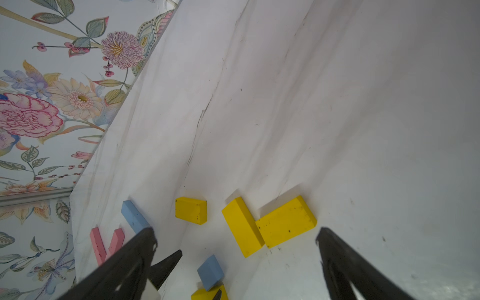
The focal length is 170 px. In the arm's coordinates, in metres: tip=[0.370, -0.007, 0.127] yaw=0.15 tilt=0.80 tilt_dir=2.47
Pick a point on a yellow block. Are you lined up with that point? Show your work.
Yellow block: pixel (290, 220)
Spot straight below the gripper: (290, 203)
Gap right in the picture ≈ 0.001 m
Gap up in the picture ≈ -0.016 m
Picture right, in the arm's axes = (cos(yaw), sin(yaw)) = (cos(0.15), sin(0.15)) = (0.989, 0.149)
Picture up, in the arm's axes = (-sin(yaw), cos(yaw)) = (-0.149, 0.989)
Move = gap right * picture right + gap up * picture up = 0.001 * (0.989, 0.149) + (-0.016) * (-0.149, 0.989) = (0.003, -0.016) m
New position = tip + move = (0.370, -0.007) + (0.003, -0.016) = (0.373, -0.023) m
Distance to move = sqrt(0.003^2 + (-0.016)^2) = 0.016 m
Lined up (within 0.02 m)? 0.016 < 0.02, so yes
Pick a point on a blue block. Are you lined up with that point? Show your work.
Blue block: pixel (210, 273)
Spot straight below the gripper: (290, 203)
Gap right in the picture ≈ -0.117 m
Gap up in the picture ≈ -0.109 m
Picture right, in the arm's axes = (cos(yaw), sin(yaw)) = (cos(0.15), sin(0.15)) = (0.989, 0.149)
Picture up, in the arm's axes = (-sin(yaw), cos(yaw)) = (-0.149, 0.989)
Move = gap right * picture right + gap up * picture up = -0.117 * (0.989, 0.149) + (-0.109) * (-0.149, 0.989) = (-0.099, -0.125) m
New position = tip + move = (0.370, -0.007) + (-0.099, -0.125) = (0.271, -0.132) m
Distance to move = sqrt((-0.099)^2 + (-0.125)^2) = 0.159 m
Lined up (within 0.02 m)? 0.159 >= 0.02, so no
